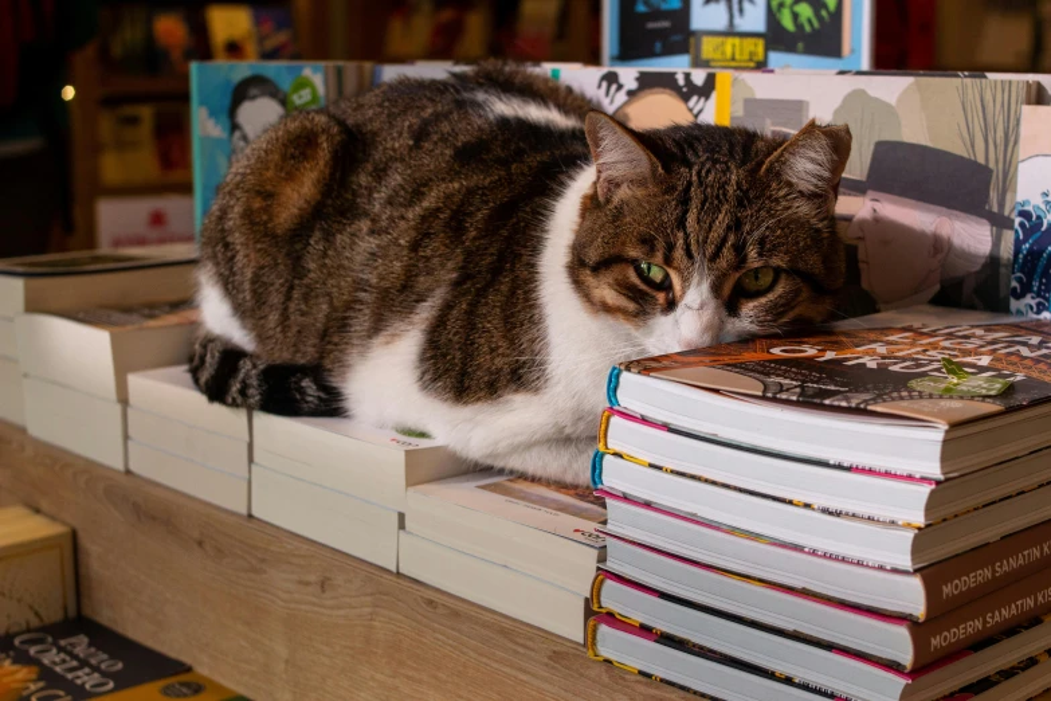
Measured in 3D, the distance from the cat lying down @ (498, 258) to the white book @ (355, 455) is 16 cm.
